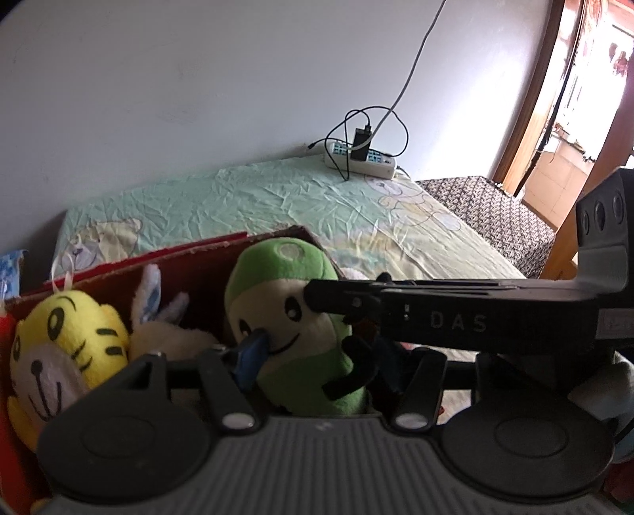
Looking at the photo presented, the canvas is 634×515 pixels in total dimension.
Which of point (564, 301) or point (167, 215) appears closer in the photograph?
point (564, 301)

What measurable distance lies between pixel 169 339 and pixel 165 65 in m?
0.476

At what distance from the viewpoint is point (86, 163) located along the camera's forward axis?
1.257 ft

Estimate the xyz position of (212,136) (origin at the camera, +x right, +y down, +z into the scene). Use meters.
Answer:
(-0.225, -0.251, 0.515)

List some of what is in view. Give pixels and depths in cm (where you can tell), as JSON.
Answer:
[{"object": "white rabbit plush", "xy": [167, 329], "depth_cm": 16.2}, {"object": "red cardboard box", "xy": [190, 273], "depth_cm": 22.0}, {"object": "green plush toy", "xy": [293, 317], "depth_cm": 15.0}, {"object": "yellow tiger plush", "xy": [63, 341]}, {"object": "doorway", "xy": [575, 99]}]

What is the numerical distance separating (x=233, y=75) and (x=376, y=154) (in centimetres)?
37.0

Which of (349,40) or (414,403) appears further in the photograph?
(349,40)

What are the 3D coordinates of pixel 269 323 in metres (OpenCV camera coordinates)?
(-0.030, 0.031, 0.147)

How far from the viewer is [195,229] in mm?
418

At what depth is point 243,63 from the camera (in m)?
0.443

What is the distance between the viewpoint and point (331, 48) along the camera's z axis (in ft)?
1.665

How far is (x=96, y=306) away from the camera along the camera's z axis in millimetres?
146

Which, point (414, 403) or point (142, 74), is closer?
point (414, 403)

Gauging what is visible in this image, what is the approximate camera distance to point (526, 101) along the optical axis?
100.0 centimetres

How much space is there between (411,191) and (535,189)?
2324 mm

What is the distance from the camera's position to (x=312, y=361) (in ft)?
0.478

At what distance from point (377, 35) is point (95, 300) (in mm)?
724

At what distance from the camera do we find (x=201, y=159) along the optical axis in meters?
0.532
